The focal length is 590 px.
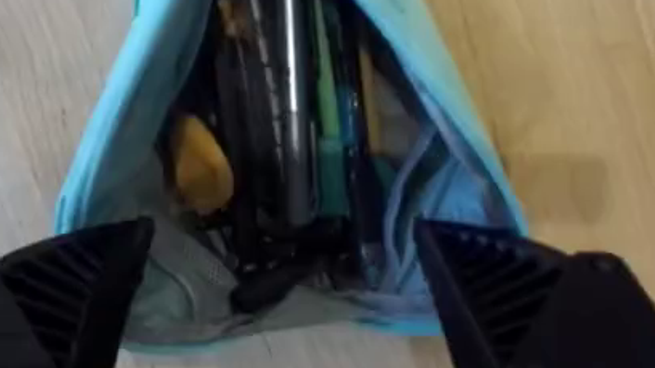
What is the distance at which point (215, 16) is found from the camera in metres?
0.221

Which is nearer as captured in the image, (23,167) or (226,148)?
(226,148)

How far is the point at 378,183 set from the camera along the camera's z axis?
0.237 m

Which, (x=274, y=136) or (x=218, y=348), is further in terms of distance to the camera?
(x=218, y=348)

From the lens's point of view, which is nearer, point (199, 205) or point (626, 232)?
point (199, 205)

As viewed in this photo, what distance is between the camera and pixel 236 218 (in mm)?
236

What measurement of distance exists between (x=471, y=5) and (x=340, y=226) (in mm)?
113

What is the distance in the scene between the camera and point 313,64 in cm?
22.0

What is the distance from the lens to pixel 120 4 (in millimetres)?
253

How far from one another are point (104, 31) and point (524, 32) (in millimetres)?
184

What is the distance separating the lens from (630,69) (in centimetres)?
26.3

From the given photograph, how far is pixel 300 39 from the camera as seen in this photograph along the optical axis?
215 mm

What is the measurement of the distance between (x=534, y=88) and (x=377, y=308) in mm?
117

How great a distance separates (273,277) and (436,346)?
8.5cm

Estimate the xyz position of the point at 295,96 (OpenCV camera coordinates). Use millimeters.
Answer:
(-12, -32, 217)

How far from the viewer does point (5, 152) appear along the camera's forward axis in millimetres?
256

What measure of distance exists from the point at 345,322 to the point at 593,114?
0.141 meters

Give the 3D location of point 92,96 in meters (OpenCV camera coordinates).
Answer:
(-0.106, -0.039, 0.255)

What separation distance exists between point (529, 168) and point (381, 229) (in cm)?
7.6

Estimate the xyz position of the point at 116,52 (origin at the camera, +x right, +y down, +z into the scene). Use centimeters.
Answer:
(-9.4, -5.9, 25.4)

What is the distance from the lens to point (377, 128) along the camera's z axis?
240mm
